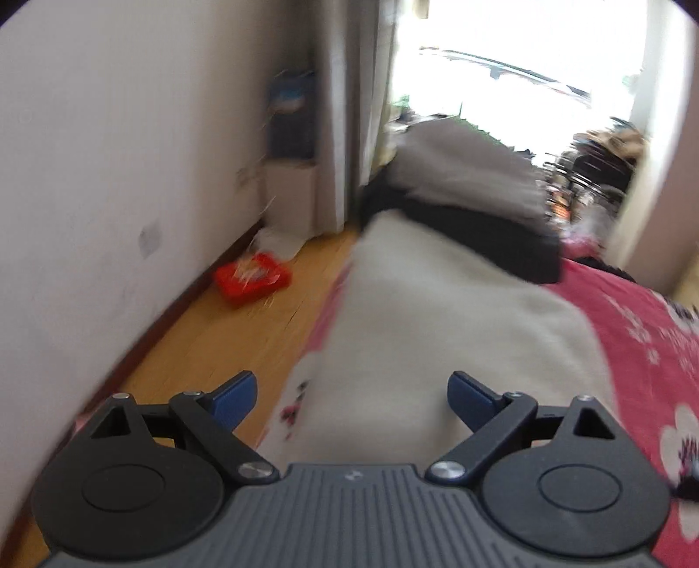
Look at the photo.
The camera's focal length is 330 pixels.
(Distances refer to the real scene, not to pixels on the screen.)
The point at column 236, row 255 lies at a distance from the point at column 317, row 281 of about 0.40 metres.
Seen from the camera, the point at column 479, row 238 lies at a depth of 0.36 metres.
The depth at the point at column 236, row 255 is 1.35 metres.
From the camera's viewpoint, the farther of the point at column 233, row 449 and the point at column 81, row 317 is the point at column 81, row 317.
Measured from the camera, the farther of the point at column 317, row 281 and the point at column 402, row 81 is the point at column 402, row 81.
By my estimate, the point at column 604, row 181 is 1.45 metres from the camera.
